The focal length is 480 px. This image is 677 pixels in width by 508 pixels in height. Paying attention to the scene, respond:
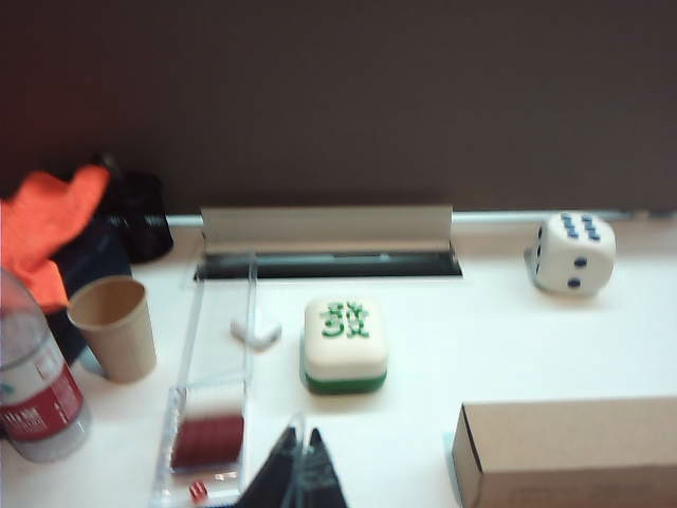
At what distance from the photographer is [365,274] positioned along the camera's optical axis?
2.201 ft

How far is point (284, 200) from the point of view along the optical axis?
0.732 meters

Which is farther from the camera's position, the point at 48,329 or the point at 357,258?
the point at 357,258

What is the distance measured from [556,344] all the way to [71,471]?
0.522 meters

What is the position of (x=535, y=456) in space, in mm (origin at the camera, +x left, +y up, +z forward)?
(-148, -158, 379)

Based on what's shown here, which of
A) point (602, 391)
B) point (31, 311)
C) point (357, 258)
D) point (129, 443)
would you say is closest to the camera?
point (31, 311)

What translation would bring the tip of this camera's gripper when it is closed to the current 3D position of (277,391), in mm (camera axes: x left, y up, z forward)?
(65, -106, 415)

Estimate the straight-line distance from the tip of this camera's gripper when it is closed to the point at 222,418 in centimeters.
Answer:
37.9

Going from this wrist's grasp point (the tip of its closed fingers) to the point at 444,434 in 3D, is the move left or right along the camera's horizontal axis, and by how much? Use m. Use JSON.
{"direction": "right", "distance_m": 0.104}

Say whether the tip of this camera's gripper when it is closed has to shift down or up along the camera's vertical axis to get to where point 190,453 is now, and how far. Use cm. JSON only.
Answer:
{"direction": "down", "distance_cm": 13.6}

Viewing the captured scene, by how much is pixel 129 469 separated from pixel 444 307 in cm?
38.9

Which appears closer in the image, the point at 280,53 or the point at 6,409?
the point at 6,409

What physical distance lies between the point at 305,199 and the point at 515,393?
1.318 ft

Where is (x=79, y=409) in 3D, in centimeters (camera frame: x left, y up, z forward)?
(24.9, -14.3, 44.9)

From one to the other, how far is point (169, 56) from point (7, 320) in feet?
1.244

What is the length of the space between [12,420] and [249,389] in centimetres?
20.7

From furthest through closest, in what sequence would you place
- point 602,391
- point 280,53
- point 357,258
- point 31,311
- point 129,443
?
point 357,258 > point 280,53 > point 602,391 > point 129,443 > point 31,311

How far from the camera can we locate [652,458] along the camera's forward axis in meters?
0.378

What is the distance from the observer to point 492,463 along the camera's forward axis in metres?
0.374

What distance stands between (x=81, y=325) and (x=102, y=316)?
48mm

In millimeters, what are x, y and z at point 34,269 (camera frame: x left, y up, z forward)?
(328, -15, 505)

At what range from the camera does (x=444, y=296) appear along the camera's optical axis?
632 millimetres

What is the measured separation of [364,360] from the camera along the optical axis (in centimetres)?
47.5

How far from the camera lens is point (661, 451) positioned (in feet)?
1.257

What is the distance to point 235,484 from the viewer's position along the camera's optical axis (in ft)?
1.383

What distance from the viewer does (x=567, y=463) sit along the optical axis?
14.76 inches

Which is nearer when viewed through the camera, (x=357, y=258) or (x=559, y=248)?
(x=559, y=248)
